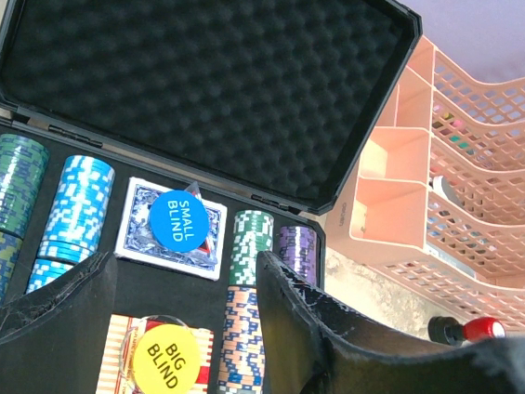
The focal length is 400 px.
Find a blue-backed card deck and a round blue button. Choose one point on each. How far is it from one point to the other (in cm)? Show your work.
Blue-backed card deck: pixel (137, 247), depth: about 30.6 cm
Round blue button: pixel (178, 215), depth: about 31.2 cm
Gap in the image plane: about 3.9 cm
Depth gap = 31.2 - 30.6 = 0.6 cm
Straight-line distance = sqrt(gap in the image plane^2 + depth gap^2) = sqrt(3.9^2 + 0.6^2) = 3.9 cm
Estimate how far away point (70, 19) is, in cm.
30.2
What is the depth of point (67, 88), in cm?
31.6
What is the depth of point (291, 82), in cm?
37.3
